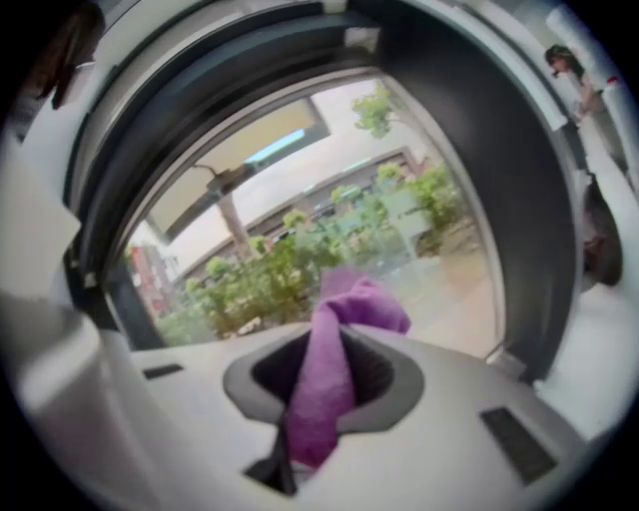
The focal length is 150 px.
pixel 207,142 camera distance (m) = 0.15
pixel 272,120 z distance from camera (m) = 0.16
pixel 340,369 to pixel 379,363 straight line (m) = 0.03
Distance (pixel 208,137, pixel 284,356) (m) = 0.26
